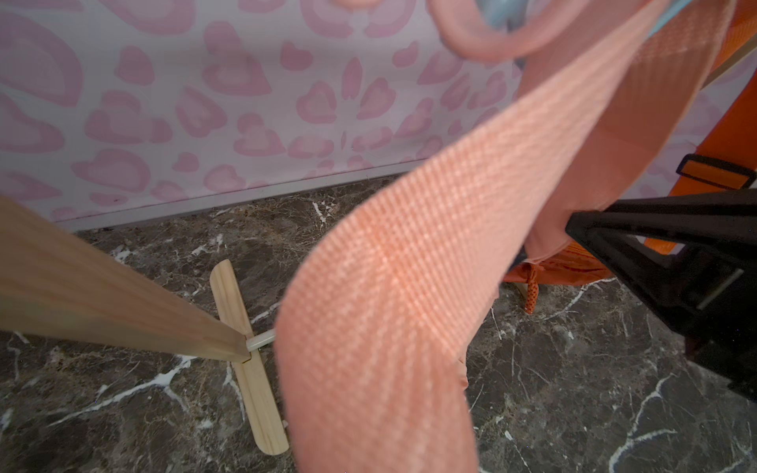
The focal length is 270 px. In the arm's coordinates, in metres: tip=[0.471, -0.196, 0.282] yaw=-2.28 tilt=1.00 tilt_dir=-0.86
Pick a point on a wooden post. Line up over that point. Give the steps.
Wooden post: pixel (72, 294)
Spot straight below the gripper: (322, 393)
Offset right in the picture ≈ -0.089 m
Offset up in the picture ≈ 0.021 m
Picture right, in the arm's axes = (cos(yaw), sin(yaw)) = (cos(-2.28), sin(-2.28)) = (-0.651, -0.759)
Picture up, in the arm's axes = (-sin(yaw), cos(yaw)) = (0.759, -0.651)
Move = offset right · picture right + offset up · picture up = -0.089 · (-0.651, -0.759) + 0.021 · (0.759, -0.651) = (0.074, 0.054) m
Target = tip + move = (0.471, -0.196) + (0.074, 0.054) = (0.545, -0.142) m
Distance to move = √(0.074² + 0.054²) = 0.092 m
Lined up before moving (within 0.02 m)? 0.092 ≥ 0.02, so no
